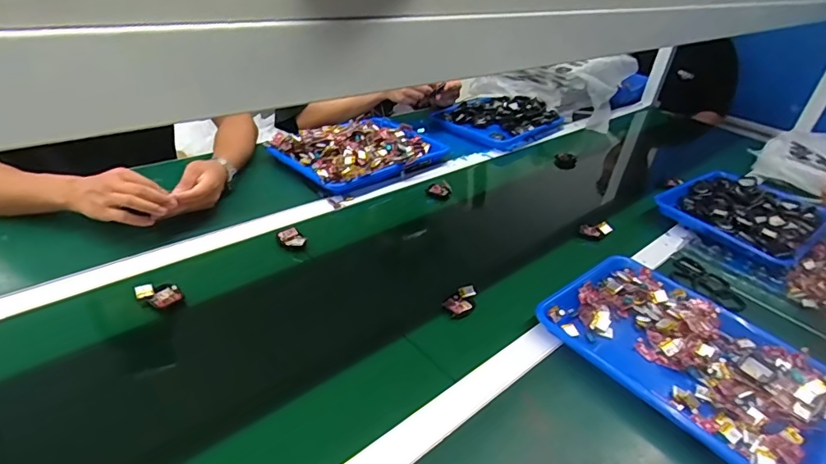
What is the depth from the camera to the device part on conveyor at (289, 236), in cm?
76.3
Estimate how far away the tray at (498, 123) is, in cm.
130.7
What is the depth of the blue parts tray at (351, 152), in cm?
102.1
